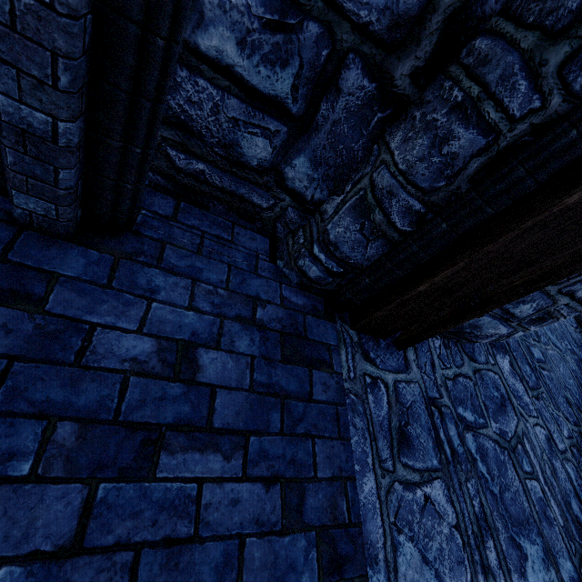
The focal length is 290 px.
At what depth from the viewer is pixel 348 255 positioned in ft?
5.87

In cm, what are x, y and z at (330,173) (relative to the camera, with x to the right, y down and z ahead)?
(24, -72, 178)

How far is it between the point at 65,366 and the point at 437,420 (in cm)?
230

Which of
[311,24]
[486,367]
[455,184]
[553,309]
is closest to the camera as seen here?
[311,24]

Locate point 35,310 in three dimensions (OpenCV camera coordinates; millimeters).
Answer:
(-1014, 77, 1152)

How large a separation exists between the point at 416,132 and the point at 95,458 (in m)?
1.90

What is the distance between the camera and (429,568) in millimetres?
1517

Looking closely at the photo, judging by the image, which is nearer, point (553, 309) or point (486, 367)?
point (553, 309)

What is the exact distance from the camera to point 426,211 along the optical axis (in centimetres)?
150

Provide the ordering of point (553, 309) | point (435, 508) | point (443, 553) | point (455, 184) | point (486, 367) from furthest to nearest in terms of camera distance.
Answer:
1. point (486, 367)
2. point (553, 309)
3. point (435, 508)
4. point (443, 553)
5. point (455, 184)

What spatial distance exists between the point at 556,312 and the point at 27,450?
342 centimetres

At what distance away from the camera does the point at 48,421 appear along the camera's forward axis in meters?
1.01

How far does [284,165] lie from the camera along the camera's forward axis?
1.74m

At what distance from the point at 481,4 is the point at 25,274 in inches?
84.9

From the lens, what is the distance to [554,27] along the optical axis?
3.19ft

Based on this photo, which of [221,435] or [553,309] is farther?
[553,309]

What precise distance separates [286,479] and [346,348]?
0.90m

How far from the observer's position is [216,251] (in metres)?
1.81

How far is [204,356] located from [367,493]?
112 centimetres

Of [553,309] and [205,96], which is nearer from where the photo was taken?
[205,96]

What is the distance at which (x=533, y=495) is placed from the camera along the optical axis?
7.64ft

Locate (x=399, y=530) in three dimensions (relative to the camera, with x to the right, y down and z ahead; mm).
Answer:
(572, 1262, 1532)

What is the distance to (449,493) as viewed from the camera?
1854 mm
